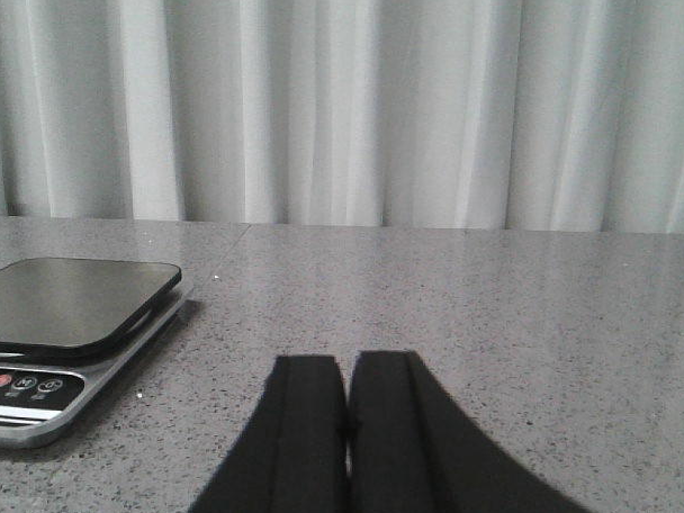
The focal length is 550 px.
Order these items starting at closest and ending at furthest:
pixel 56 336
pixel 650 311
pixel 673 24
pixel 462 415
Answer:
pixel 462 415
pixel 56 336
pixel 650 311
pixel 673 24

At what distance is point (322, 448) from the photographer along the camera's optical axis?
7.9 cm

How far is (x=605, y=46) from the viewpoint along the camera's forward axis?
2.083 ft

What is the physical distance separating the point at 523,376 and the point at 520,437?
0.07 metres

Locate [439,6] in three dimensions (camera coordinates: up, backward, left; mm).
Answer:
(295, -654, -115)

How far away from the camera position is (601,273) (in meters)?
0.57

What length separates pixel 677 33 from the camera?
2.100 ft

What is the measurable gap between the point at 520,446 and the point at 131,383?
0.23 meters

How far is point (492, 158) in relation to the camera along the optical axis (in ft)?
2.30

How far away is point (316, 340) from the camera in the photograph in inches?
16.36

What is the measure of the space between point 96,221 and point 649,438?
0.65 metres

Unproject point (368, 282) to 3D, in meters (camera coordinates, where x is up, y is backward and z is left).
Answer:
(-0.025, -0.531, -0.025)

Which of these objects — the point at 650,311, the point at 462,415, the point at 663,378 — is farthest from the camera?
the point at 650,311

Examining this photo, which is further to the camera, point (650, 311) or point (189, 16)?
point (189, 16)

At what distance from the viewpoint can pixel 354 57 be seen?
677mm

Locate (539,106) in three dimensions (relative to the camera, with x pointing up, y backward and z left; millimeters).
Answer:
(184, -681, -241)

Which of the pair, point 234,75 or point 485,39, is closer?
point 485,39

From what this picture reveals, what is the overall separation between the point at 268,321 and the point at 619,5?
52.7cm

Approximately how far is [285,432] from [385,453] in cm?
1.5

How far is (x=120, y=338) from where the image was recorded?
0.34 meters

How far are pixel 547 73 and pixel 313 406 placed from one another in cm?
67.4

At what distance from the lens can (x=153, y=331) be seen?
37.1 centimetres

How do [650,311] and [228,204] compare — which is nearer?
[650,311]
